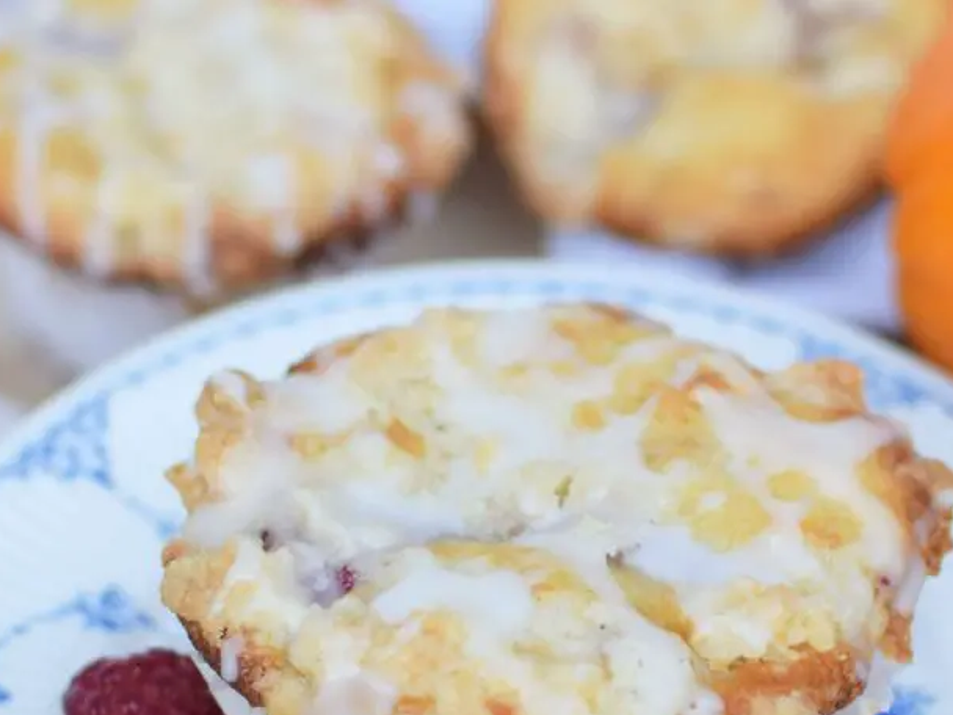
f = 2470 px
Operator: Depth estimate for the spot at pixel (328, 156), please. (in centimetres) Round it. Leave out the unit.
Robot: 34
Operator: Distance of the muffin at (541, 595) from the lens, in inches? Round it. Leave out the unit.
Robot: 10
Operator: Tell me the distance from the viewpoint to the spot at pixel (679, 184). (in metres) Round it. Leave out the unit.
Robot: 0.35
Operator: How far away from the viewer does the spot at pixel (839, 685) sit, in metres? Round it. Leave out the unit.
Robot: 0.25
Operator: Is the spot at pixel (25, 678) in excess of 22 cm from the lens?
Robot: Yes.
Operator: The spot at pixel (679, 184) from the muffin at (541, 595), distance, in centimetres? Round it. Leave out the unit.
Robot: 11
